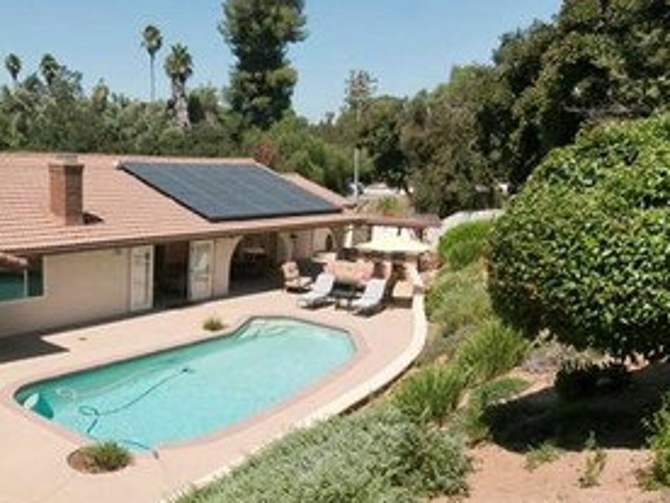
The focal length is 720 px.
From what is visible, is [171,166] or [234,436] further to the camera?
[171,166]

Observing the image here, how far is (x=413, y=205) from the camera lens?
51880mm

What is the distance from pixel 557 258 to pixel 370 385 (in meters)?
7.70

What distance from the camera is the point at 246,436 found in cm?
1289

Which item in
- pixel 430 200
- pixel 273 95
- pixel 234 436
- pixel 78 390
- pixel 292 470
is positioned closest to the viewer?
pixel 292 470

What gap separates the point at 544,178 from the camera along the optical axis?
966 centimetres

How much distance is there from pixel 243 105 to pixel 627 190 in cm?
5511

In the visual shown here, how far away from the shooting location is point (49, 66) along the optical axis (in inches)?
2778

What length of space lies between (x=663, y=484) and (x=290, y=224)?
19596 mm

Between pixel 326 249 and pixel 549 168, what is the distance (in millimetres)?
22335

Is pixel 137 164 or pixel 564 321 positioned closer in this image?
pixel 564 321

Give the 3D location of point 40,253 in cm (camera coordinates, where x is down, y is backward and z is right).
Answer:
(4, -1762, -764)

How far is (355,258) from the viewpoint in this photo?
94.1 ft

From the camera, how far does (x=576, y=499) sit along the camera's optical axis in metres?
7.89

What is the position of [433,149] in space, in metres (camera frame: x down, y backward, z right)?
(-6.56, -50.00, 5.95)

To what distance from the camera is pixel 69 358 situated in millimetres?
16428

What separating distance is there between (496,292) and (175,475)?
561 centimetres

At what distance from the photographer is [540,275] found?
8.93 meters

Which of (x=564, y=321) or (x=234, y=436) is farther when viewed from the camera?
(x=234, y=436)

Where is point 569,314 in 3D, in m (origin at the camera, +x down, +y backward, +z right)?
(0.73, -8.77, 2.53)

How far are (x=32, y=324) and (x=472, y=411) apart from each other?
12.4m

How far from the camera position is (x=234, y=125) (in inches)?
2313

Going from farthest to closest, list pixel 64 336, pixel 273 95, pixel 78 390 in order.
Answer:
pixel 273 95 > pixel 64 336 > pixel 78 390
